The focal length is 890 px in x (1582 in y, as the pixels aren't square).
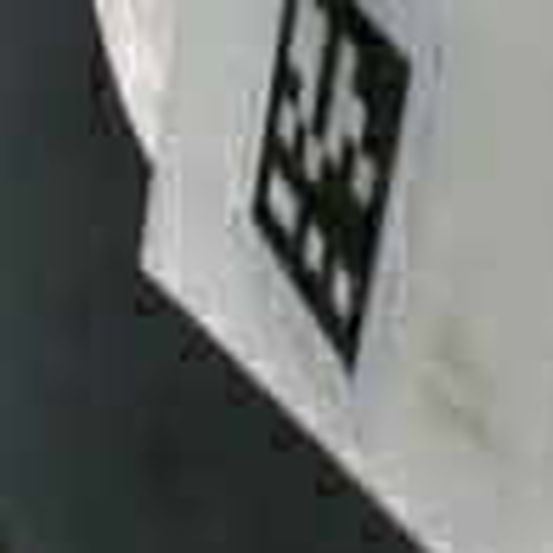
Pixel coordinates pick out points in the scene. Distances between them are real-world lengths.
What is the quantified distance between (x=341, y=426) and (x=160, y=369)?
0.127m

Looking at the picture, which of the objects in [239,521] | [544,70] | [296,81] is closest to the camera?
[544,70]

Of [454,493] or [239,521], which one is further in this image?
[239,521]

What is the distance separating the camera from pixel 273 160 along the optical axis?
0.103m

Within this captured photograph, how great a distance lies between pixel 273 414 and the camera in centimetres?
22.3

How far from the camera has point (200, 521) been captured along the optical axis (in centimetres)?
23.6

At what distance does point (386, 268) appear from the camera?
0.088 m

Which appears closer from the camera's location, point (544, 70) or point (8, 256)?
point (544, 70)

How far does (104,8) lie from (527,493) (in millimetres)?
91

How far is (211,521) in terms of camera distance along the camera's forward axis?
236 millimetres

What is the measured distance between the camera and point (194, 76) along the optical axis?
4.54 inches

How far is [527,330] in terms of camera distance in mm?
76

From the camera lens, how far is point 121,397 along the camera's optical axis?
0.220 meters

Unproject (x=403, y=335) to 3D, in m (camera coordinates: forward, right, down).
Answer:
(0.087, 0.012, 0.003)

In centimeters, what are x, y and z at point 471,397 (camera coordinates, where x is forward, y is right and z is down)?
(8.1, 1.8, 0.6)

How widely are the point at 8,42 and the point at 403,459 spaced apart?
12.2 centimetres

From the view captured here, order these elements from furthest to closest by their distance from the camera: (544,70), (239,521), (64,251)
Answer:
(239,521) → (64,251) → (544,70)

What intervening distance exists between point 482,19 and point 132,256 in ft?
0.448

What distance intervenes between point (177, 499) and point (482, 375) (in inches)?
6.36

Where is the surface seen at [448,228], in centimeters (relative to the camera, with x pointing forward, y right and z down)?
(8.2, 1.6, -0.2)

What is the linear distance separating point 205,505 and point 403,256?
154 millimetres

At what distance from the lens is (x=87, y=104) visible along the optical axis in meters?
0.188

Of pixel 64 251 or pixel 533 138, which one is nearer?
pixel 533 138
